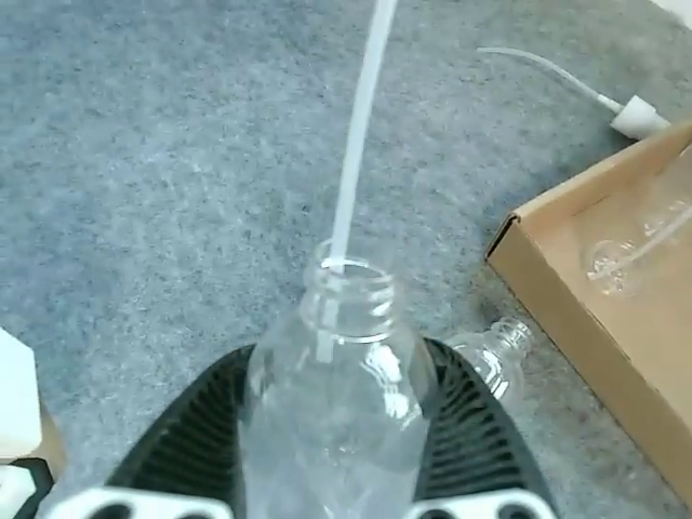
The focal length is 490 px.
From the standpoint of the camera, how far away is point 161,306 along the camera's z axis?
0.231 m

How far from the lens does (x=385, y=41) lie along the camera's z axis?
33.9 cm

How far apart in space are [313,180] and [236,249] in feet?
0.199

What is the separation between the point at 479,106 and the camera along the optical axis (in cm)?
32.0

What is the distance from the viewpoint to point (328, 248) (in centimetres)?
25.5

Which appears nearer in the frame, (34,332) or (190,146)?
(34,332)

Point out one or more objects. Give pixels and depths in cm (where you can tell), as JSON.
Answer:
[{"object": "clear plastic bottle", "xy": [336, 423]}, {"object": "thin translucent dip tube", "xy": [357, 142], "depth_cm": 28.9}]

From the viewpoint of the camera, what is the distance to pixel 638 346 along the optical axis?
0.246 metres

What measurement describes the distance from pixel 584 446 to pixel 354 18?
1.006 feet

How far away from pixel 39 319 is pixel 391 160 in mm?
198

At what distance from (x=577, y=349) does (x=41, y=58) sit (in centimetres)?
34.9

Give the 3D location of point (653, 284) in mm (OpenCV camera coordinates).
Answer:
(159, 13, 264)

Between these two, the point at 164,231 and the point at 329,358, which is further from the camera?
the point at 164,231

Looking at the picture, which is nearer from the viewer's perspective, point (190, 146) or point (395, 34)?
point (190, 146)

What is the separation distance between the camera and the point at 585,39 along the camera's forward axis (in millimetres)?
368

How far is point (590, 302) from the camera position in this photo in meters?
0.255

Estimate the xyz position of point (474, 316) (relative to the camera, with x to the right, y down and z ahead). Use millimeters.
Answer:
(58, 28, 245)

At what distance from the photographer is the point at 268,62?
12.58 inches
